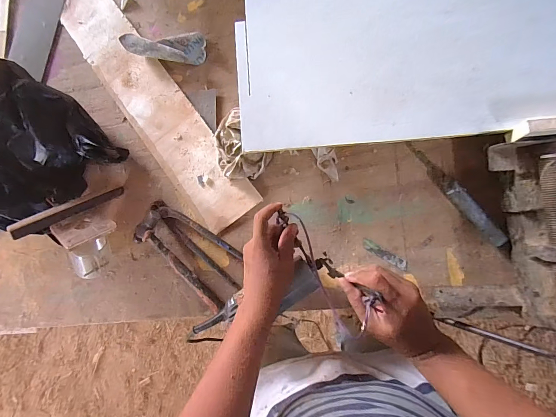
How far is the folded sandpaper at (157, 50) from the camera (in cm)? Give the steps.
Endpoints: (120, 43), (206, 43)
Real size ≈ 17.1 cm
Size in pixels = 206 − 120 = 86 px
Focal length ≈ 320 px
Depth = focal length × real size ÷ size in pixels = 320 × 17.1 ÷ 86 = 63.6 cm
